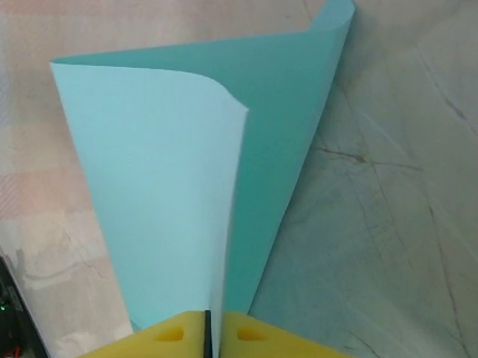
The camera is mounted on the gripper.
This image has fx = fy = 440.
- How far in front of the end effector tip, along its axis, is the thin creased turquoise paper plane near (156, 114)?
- 2.1 centimeters
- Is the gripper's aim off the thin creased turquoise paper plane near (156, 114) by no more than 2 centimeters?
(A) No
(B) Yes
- A
